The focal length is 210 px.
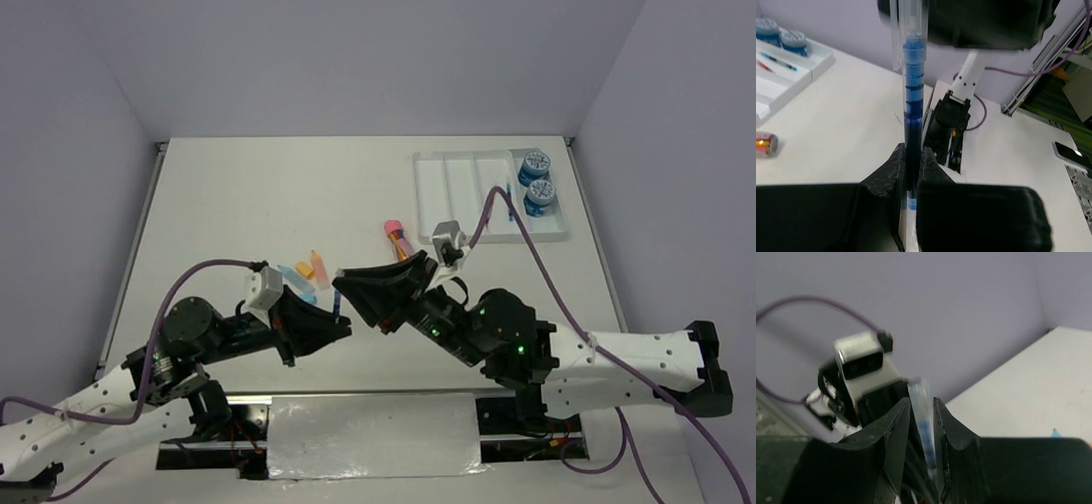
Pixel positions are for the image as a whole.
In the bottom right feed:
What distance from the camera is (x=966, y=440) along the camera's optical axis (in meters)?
0.076

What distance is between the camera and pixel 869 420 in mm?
198

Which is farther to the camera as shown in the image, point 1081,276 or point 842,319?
point 1081,276

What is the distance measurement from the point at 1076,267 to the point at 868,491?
2.797ft

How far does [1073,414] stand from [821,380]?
1.843ft

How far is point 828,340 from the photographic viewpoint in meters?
0.596

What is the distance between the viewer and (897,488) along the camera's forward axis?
0.358 feet

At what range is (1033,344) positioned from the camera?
80.8 centimetres

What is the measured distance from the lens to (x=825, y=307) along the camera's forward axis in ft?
1.857

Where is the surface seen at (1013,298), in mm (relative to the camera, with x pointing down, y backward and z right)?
(-301, -795, 330)

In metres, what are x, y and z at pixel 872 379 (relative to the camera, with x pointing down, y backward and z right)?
(0.003, -0.216, -0.058)

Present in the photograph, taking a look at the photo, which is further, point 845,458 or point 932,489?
point 932,489

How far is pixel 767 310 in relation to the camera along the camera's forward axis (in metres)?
0.520

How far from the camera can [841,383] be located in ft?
0.844

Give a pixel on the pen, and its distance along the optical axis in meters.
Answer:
[925, 420], 0.143 meters

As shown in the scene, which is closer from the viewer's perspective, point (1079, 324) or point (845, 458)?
point (845, 458)
